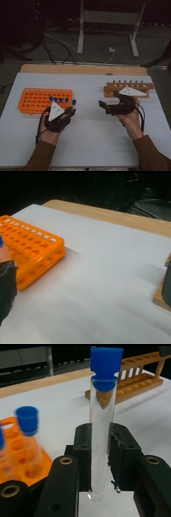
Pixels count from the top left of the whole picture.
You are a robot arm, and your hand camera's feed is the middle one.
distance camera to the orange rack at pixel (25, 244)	29.7 centimeters.
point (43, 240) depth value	30.2 centimeters.
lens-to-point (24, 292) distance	27.1 centimeters.
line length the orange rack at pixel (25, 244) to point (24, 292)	9.2 centimeters.
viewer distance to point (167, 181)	142.2 centimeters.
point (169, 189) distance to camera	141.5 centimeters.
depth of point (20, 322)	22.8 centimeters.
